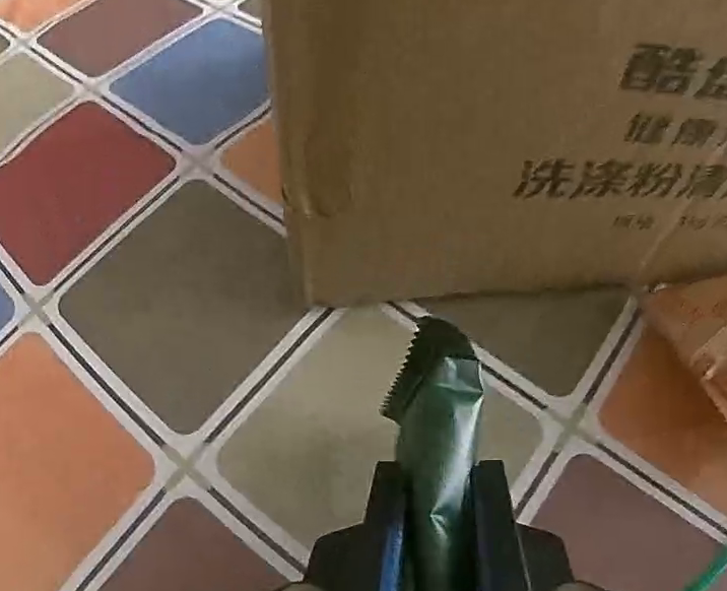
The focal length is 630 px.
From the camera's viewpoint, the farther of pixel (345, 581) and pixel (66, 522) is pixel (66, 522).
Looking through the camera, pixel (302, 395) is about 7 inches away.
A string stretched from pixel (469, 557) to pixel (19, 293) would measure 6 inches.
From the lens, pixel (469, 557) is about 4 inches away.
Taking depth into account, pixel (662, 356) and pixel (197, 522) are 6 inches apart.
The distance separating pixel (66, 522) and pixel (345, 581) is roughly 4 inches.
Pixel (197, 522) is at a depth of 6 inches.
